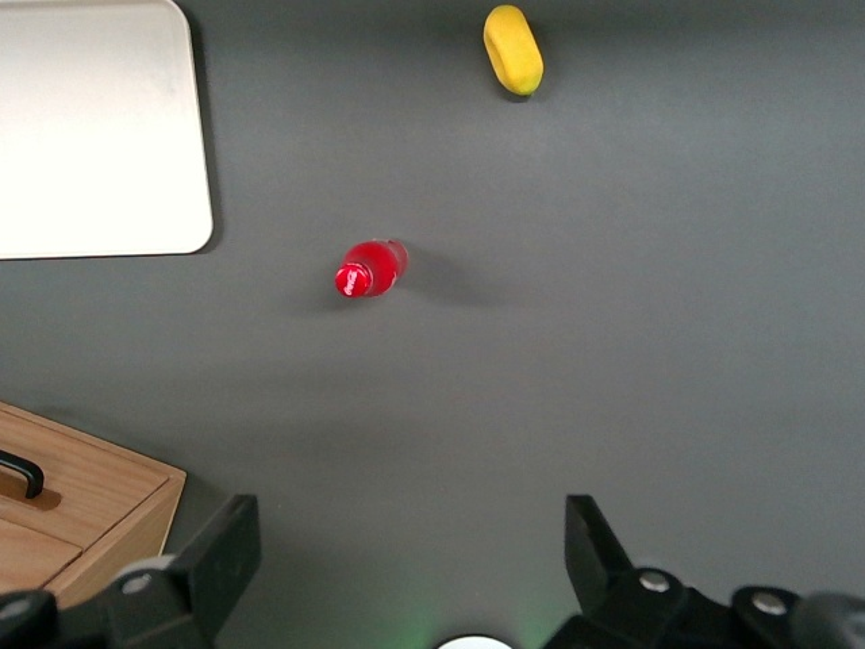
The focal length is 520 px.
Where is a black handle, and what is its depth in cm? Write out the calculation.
Position in the image: (25, 467)
Edges: (8, 453), (40, 491)
Size in pixels = sqrt((40 - 8)^2 + (491 - 453)^2) = 50 px
Real size: about 5.3 cm
Distance from the camera = focal length * real size / size in pixels = 520 * 5.3 / 50 = 55.1 cm
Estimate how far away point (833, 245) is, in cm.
58.7
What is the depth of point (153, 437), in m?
0.644
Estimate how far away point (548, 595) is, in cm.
68.5
